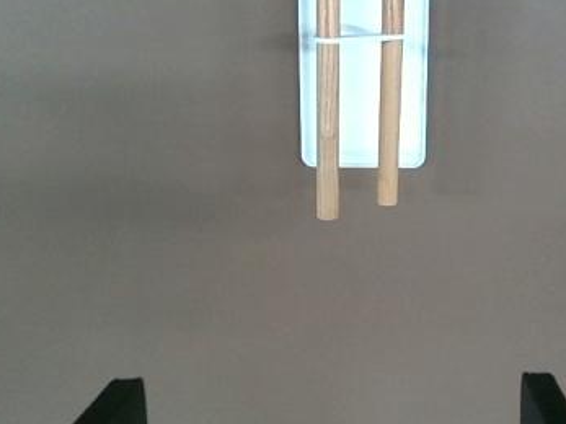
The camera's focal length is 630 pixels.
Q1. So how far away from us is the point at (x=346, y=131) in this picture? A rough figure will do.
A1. about 52 centimeters

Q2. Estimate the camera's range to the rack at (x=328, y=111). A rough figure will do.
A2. about 41 centimeters

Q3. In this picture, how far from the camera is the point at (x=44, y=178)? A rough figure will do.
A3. about 59 centimeters

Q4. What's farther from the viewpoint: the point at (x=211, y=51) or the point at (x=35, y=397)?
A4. the point at (x=35, y=397)

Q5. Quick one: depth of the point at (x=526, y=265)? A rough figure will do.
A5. about 55 centimeters

